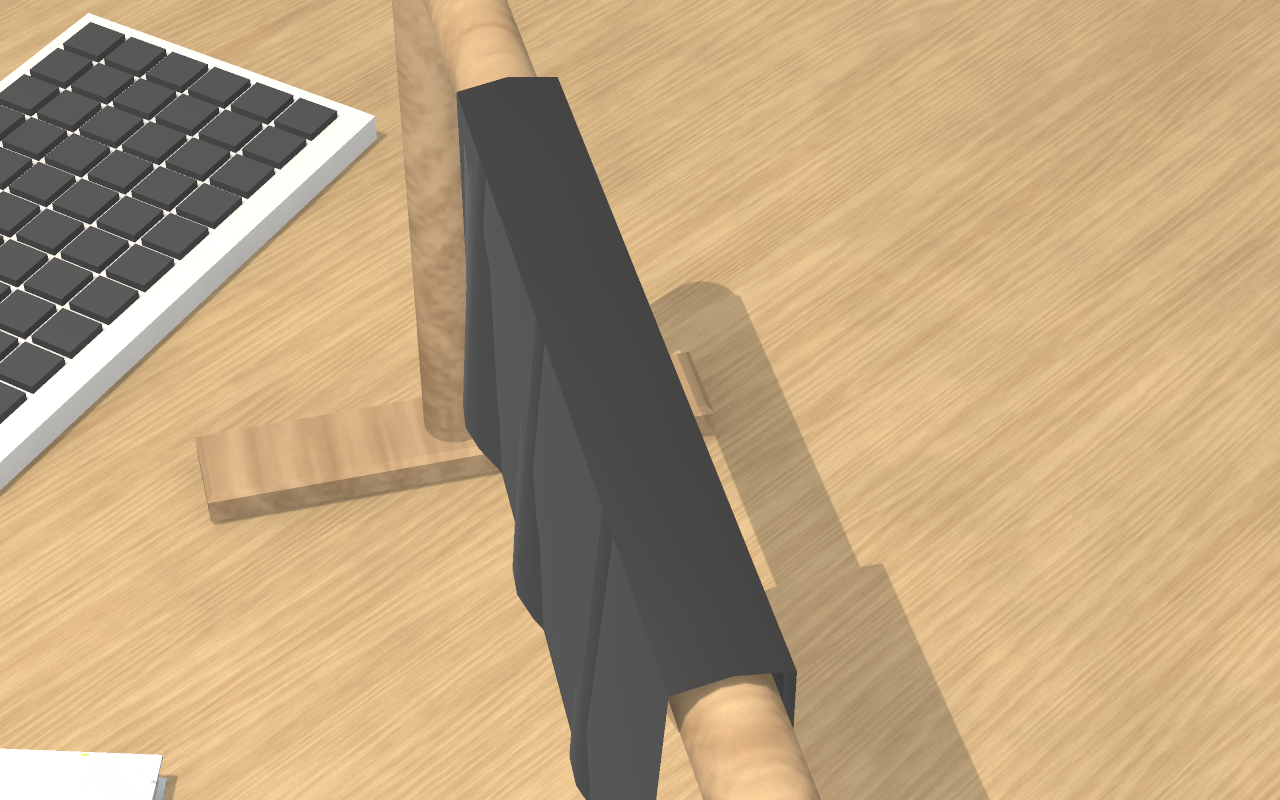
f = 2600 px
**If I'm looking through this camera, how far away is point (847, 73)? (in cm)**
97.1

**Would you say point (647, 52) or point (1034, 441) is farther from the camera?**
point (647, 52)

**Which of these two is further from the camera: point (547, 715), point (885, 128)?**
point (885, 128)

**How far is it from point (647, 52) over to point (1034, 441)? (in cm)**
24.5

